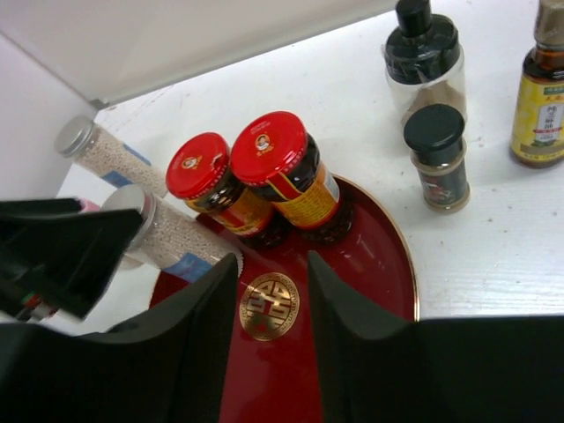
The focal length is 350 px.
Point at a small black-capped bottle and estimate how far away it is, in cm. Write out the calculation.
Pixel: (434, 131)
Opposite edges: (412, 160), (463, 156)
Size in the image = sqrt((463 - 412)^2 + (160 - 156)^2) = 51 px
Actual size ≈ 3.6 cm
Depth = focal length * actual size / size in the image = 350 * 3.6 / 51 = 24.7 cm
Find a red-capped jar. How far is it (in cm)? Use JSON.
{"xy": [275, 154], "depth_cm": 25.5}
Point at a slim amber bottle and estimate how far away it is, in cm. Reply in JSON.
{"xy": [538, 138], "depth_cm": 26.4}
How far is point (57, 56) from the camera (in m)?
0.730
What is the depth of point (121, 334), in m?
0.067
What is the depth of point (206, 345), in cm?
11.4
